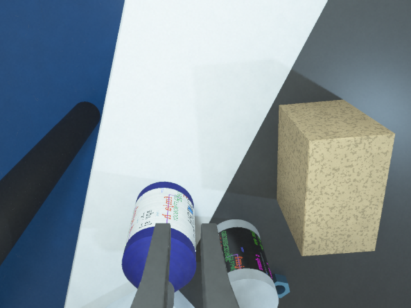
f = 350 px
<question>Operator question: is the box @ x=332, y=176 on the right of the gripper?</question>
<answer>Yes.</answer>
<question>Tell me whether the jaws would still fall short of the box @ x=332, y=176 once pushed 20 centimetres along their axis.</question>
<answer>No.</answer>
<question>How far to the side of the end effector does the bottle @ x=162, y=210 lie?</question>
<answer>Around 0.9 inches left.</answer>
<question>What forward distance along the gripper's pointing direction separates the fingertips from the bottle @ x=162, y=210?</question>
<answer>The bottle @ x=162, y=210 is 6.6 inches ahead.</answer>
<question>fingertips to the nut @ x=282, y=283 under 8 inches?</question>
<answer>No.</answer>
